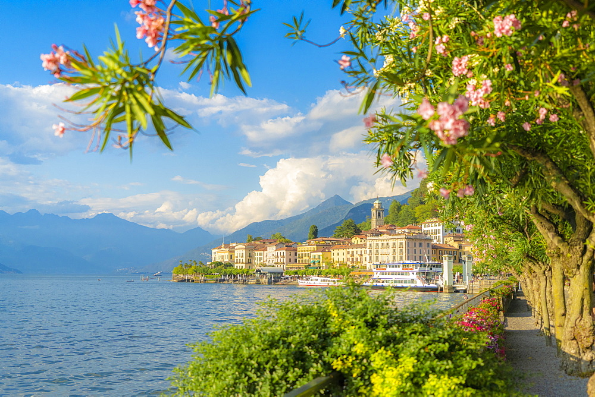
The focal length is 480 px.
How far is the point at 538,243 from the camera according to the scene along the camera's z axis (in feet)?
45.6

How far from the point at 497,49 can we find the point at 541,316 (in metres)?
18.6

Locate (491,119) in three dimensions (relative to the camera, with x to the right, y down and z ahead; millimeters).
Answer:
(1859, -754, 4641)

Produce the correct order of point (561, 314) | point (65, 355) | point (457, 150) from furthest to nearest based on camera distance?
point (65, 355) → point (561, 314) → point (457, 150)

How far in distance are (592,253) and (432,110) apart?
25.1ft

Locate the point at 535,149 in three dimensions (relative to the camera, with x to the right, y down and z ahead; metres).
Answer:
(3.12, -0.64, 6.36)

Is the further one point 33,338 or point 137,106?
point 33,338

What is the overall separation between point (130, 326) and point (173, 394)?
35681mm

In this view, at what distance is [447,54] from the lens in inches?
203

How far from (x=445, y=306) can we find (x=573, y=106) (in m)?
46.3

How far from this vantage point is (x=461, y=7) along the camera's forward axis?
538 cm

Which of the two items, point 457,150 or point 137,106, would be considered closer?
point 137,106

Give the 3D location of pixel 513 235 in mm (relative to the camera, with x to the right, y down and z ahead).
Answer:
(6477, 1099, 14562)

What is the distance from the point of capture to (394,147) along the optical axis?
14.0 feet

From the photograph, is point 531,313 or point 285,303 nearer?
point 285,303

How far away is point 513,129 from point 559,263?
5.48 meters

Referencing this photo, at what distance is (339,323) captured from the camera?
19.6 feet

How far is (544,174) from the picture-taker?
22.1 feet

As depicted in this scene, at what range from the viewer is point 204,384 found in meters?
5.64

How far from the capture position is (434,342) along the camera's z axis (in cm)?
577

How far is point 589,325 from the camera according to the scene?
9422mm

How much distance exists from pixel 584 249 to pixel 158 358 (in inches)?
843

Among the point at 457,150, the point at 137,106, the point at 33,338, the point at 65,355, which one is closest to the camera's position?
the point at 137,106
